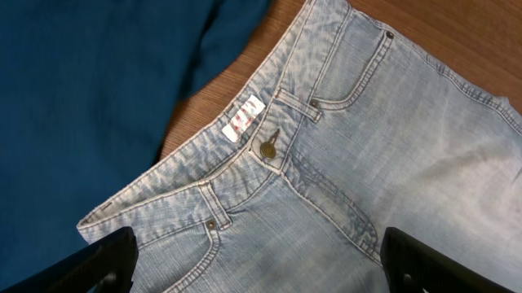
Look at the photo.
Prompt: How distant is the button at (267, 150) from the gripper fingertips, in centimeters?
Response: Approximately 17.7 cm.

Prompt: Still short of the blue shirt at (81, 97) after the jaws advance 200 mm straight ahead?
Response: No.

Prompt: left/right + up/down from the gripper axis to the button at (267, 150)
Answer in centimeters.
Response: 0.7 cm to the right, then 4.9 cm down.

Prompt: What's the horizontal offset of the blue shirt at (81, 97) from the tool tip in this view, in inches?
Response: 5.7 in to the left.

